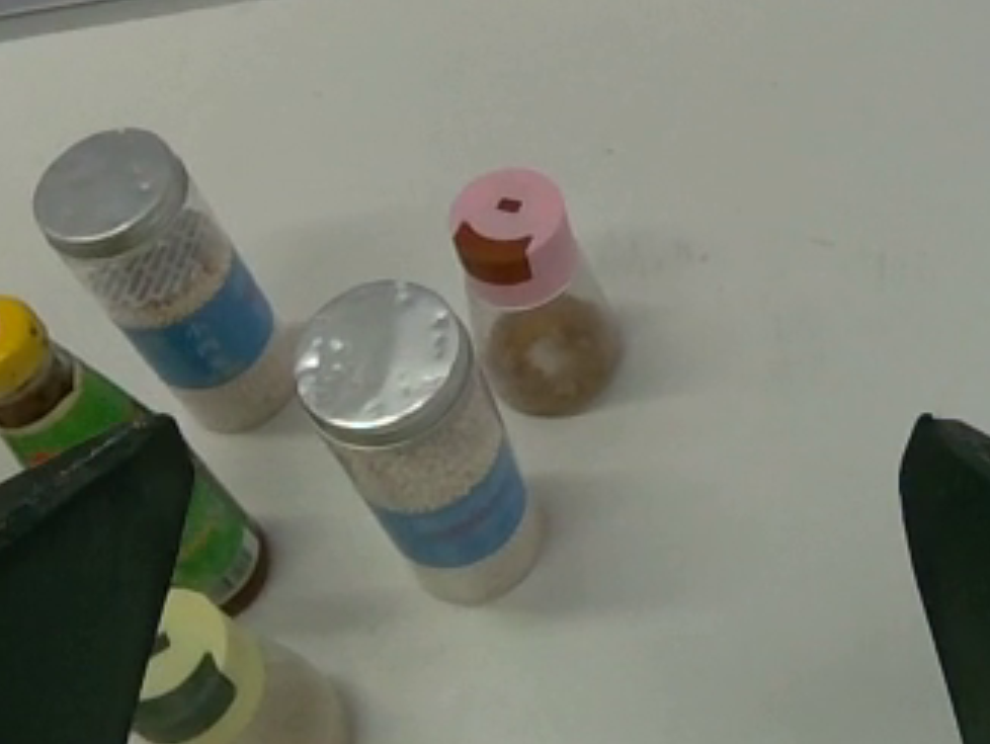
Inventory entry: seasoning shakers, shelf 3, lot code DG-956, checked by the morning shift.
Q: Find: distance between gripper tips and the pink-capped bottle at x=542, y=293. Measure in cm. Leave out the unit.
A: 32.1
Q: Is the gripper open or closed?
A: The gripper is open.
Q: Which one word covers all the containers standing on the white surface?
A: Bottles
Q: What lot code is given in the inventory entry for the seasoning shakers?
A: The lot code is DG-956.
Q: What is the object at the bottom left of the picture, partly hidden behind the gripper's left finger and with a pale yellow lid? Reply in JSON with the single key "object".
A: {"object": "shaker bottle with a pale yellow lid"}
